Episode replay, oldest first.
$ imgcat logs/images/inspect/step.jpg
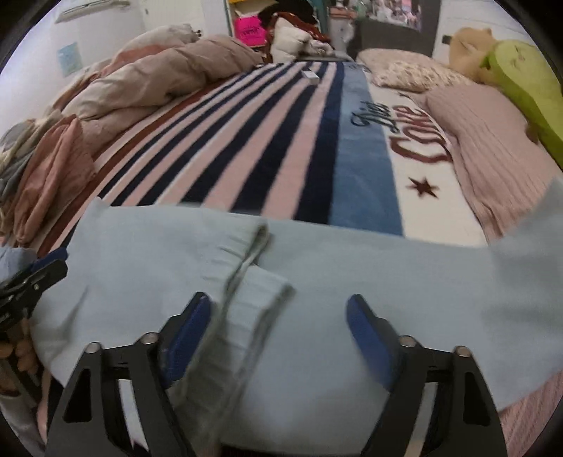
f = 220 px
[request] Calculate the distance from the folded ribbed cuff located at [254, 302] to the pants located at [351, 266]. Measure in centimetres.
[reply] The pants located at [351, 266] lie at a distance from the folded ribbed cuff located at [254, 302] of about 7.1 centimeters.
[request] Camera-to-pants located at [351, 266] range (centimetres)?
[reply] The picture puts the pants located at [351, 266] at a depth of 14.6 centimeters.
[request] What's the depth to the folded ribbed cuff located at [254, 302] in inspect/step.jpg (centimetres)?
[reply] The range from the camera to the folded ribbed cuff located at [254, 302] in inspect/step.jpg is 13.4 centimeters.
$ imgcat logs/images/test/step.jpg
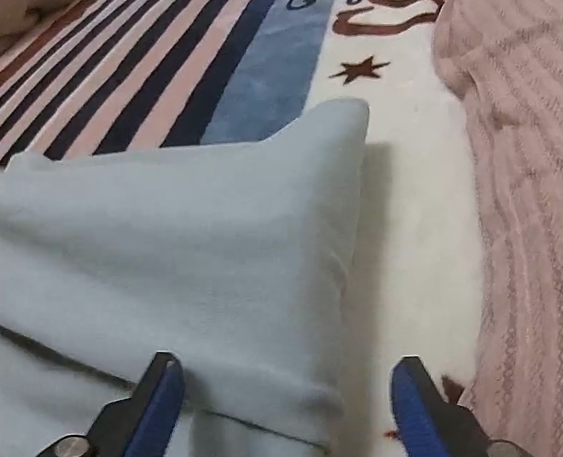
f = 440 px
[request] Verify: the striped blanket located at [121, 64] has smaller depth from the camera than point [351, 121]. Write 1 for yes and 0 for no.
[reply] 0
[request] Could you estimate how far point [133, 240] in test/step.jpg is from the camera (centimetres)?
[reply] The depth of point [133, 240] in test/step.jpg is 15.4 centimeters.
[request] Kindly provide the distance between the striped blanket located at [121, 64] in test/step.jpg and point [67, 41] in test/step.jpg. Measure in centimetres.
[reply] In the real scene, the striped blanket located at [121, 64] in test/step.jpg and point [67, 41] in test/step.jpg are separated by 23.5 centimeters, point to point.
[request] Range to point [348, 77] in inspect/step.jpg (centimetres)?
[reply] The z-distance from the camera to point [348, 77] in inspect/step.jpg is 50.5 centimeters.
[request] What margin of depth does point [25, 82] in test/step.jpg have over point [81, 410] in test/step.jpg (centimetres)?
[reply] The depth offset of point [25, 82] in test/step.jpg relative to point [81, 410] in test/step.jpg is 36.1 centimeters.
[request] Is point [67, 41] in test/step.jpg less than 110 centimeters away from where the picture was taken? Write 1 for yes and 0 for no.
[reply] 1
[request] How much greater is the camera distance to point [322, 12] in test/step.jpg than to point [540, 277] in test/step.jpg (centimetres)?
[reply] The distance from the camera to point [322, 12] in test/step.jpg minus the distance to point [540, 277] in test/step.jpg comes out to 26.1 centimeters.
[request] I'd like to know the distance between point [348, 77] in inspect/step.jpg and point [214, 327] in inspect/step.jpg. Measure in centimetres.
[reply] Point [214, 327] in inspect/step.jpg lies at a distance from point [348, 77] in inspect/step.jpg of about 72.5 centimeters.
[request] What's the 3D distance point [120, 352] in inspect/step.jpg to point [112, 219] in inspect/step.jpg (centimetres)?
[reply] The estimated distance from point [112, 219] in inspect/step.jpg to point [120, 352] in inspect/step.jpg is 20.8 centimeters.
